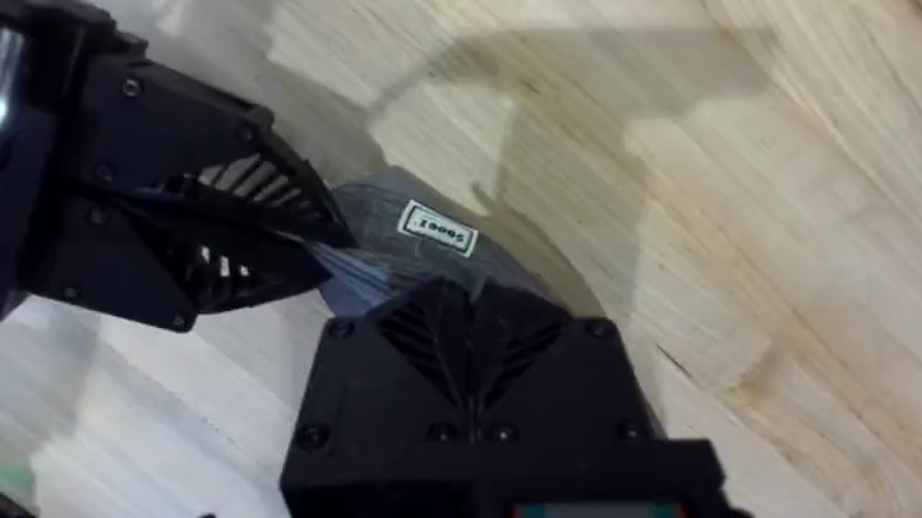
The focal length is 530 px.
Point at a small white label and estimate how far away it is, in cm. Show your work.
Location: (437, 228)
Edges: (400, 213), (474, 249)
Size in the image = √((474 − 400)² + (249 − 213)²) = 82 px
Actual size ≈ 3.9 cm
Depth = focal length × actual size / size in the image = 530 × 3.9 / 82 = 25.2 cm
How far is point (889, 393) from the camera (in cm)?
29.9
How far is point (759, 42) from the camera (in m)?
0.26
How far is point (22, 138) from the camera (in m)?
0.15
